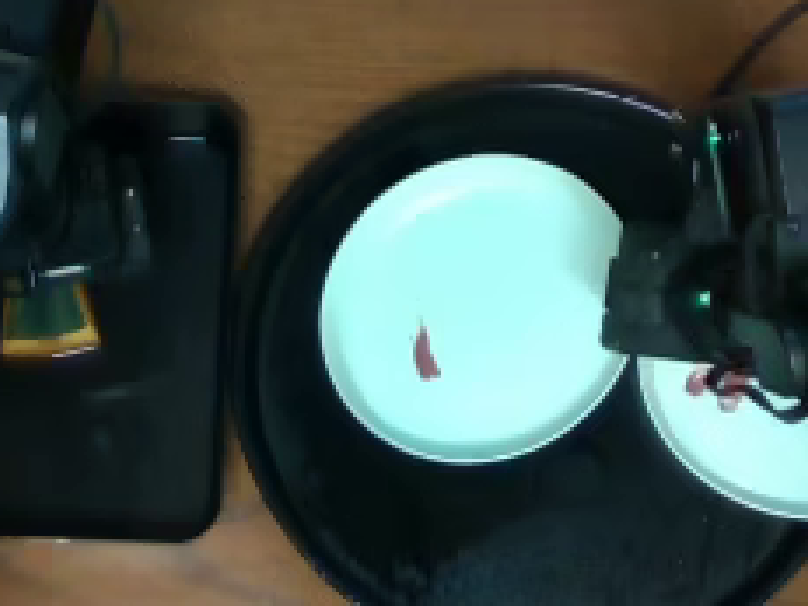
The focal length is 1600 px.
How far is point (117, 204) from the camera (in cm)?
85.4
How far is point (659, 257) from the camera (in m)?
0.766
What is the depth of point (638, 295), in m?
0.766
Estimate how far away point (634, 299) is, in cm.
76.6
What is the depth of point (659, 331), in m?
0.769
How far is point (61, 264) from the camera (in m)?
0.828
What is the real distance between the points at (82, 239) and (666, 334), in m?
0.297
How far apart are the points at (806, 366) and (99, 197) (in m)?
0.377
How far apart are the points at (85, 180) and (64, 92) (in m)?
0.089
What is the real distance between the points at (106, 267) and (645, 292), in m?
0.278
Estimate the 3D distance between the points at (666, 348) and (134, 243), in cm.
27.9
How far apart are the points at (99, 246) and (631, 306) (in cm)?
27.0
